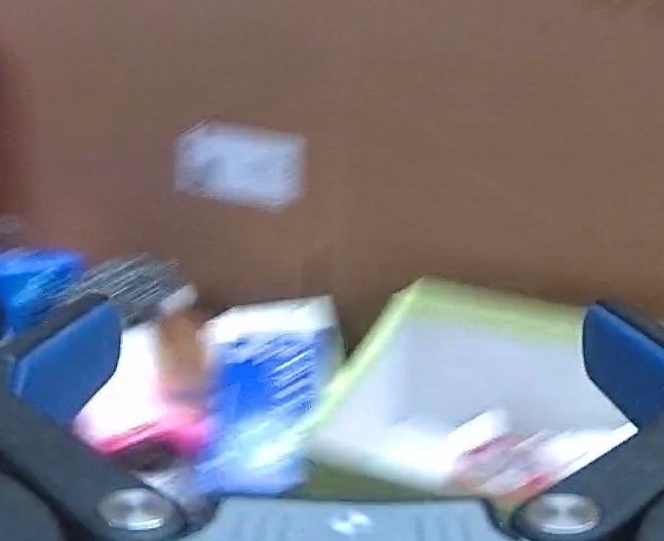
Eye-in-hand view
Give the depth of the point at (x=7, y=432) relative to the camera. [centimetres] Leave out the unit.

7.0

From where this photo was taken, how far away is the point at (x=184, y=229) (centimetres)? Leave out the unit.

47.4

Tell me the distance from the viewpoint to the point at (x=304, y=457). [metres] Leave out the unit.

0.270

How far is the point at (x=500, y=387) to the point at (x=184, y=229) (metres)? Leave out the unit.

0.225

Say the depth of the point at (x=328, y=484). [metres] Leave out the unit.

0.271

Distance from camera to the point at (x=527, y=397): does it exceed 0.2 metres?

yes

